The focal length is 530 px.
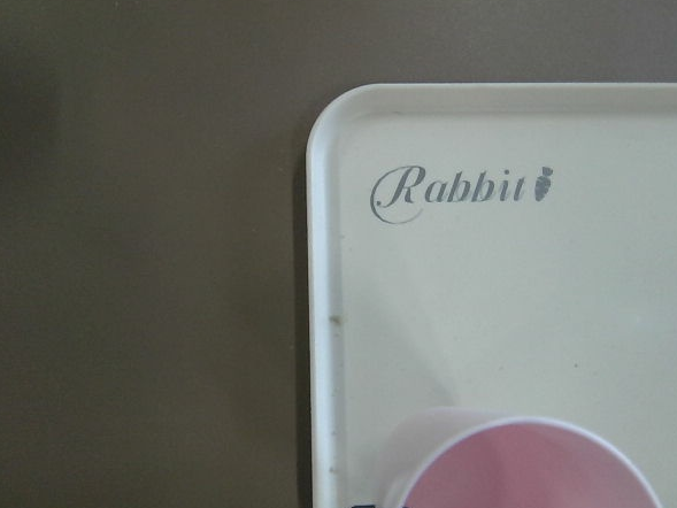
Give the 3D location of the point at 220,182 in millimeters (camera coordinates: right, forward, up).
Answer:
(-55, 247, 33)

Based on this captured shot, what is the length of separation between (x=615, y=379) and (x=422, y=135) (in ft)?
0.474

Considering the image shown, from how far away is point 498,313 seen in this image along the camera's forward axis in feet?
0.806

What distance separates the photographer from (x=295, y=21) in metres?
0.258

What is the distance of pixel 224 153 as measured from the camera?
24.9 cm

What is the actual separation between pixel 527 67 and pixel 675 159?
0.279ft

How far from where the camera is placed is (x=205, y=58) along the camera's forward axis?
0.832 ft

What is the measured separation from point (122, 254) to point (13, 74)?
0.100 metres

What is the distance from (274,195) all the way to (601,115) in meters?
0.164

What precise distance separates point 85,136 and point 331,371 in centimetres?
15.5

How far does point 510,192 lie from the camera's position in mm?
253

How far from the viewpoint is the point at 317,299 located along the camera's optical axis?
0.778 feet

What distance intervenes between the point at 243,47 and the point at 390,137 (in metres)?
0.082

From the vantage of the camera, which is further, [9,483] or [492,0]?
[492,0]

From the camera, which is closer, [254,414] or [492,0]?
[254,414]

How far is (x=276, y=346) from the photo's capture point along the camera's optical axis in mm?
240

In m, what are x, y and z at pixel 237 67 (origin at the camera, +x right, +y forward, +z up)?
(-0.048, 0.254, 0.089)

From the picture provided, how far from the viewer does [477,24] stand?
0.263m

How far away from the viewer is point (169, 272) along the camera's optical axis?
24.1cm

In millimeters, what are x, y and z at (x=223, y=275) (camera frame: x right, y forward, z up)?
(-52, 242, -10)
